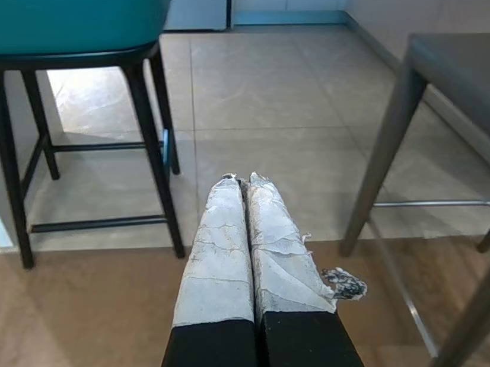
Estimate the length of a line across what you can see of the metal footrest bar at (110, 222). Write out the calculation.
Physical size ≈ 32.0 cm
Opposite edges: (30, 229), (165, 218)
Size in the image = √((165 − 30)² + (229 − 218)²) = 135 px
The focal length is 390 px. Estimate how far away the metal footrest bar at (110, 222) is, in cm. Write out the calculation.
Distance = focal length × physical size ÷ size in the image = 390 × 32.0 ÷ 135 = 92.4 cm
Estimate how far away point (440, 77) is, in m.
0.58
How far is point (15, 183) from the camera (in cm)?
82.7
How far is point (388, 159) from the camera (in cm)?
79.1
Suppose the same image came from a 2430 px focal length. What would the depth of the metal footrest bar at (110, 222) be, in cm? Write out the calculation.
Distance = focal length × physical size ÷ size in the image = 2430 × 32.0 ÷ 135 = 576.0 cm
